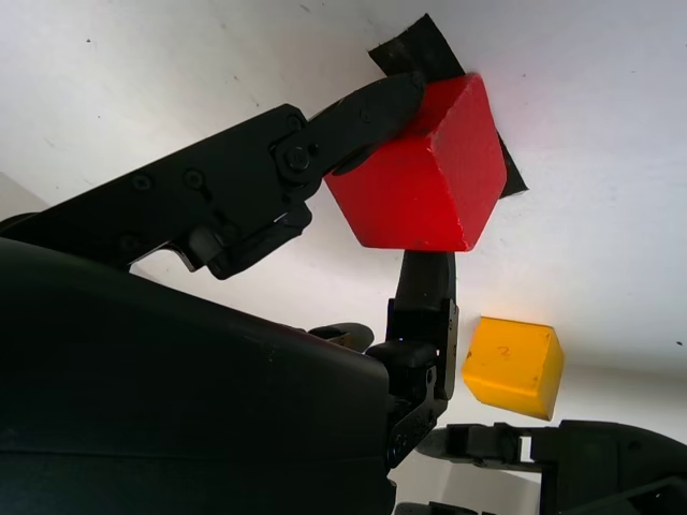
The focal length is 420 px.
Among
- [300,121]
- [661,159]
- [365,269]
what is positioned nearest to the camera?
[300,121]

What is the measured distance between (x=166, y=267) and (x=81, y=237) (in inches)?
19.90

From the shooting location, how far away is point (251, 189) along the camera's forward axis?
88mm

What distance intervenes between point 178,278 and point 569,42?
52.5 cm

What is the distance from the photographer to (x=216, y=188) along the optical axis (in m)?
0.083

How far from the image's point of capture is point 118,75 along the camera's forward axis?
0.243 m

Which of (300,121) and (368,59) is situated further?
(368,59)

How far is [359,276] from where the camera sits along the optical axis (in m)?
0.324

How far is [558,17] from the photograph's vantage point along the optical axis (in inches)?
4.84

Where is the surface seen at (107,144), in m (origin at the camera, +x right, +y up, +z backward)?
(-0.190, 0.089, -0.325)

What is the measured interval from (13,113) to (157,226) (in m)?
0.391

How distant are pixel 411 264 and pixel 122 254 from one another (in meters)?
0.098

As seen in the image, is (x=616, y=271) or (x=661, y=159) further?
(x=616, y=271)

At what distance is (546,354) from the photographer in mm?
256

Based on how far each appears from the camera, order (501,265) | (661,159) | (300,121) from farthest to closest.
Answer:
(501,265)
(661,159)
(300,121)

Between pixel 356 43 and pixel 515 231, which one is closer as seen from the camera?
pixel 356 43

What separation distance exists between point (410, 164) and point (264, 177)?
4.9 cm

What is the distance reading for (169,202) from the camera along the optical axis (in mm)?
77

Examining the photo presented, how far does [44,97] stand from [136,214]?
0.318 m

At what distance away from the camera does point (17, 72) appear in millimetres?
292

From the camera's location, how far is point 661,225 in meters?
0.169

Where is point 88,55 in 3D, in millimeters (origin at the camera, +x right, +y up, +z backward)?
(-151, 117, -239)

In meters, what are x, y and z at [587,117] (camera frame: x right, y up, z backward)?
(0.081, 0.049, -0.145)
